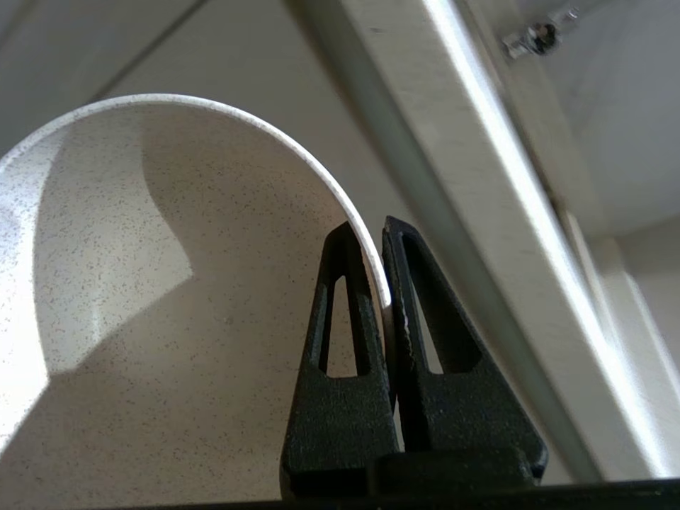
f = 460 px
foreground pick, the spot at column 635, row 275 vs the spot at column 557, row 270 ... The spot at column 557, row 270.
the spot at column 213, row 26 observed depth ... 29.2 cm.
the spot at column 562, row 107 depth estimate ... 79.4 cm.
